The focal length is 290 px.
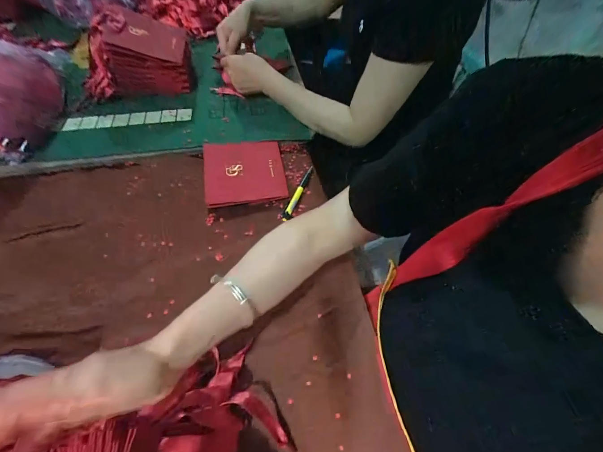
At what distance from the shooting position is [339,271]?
389mm

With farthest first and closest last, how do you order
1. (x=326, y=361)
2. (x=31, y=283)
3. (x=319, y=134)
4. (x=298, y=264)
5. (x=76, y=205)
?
1. (x=319, y=134)
2. (x=76, y=205)
3. (x=31, y=283)
4. (x=326, y=361)
5. (x=298, y=264)

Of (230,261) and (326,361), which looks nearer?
(326,361)

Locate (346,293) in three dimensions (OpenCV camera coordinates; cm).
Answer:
(6.1, 9.1, 38.4)

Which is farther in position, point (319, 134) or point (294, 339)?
point (319, 134)

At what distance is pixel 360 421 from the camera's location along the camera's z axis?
0.313m

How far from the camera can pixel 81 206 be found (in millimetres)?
475

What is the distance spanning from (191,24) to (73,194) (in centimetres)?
56.1

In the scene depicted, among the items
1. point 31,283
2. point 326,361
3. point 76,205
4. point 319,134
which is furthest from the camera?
point 319,134

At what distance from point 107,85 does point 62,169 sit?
19.7cm

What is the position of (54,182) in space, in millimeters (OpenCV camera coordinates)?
(-434, -77, 501)

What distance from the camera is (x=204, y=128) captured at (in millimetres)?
604

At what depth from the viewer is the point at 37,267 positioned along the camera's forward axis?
1.367 feet

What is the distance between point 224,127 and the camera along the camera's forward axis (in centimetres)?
59.9

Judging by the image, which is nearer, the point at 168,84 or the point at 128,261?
the point at 128,261

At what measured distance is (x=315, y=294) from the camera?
0.394 m

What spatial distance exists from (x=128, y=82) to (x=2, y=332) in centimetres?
50.1

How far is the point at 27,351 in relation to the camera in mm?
356

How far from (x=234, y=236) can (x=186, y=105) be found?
349mm

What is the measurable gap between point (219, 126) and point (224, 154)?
0.082 m

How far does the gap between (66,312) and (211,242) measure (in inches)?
8.13

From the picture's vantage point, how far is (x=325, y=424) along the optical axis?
318mm

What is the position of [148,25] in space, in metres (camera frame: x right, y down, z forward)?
(-0.402, -0.525, 0.747)
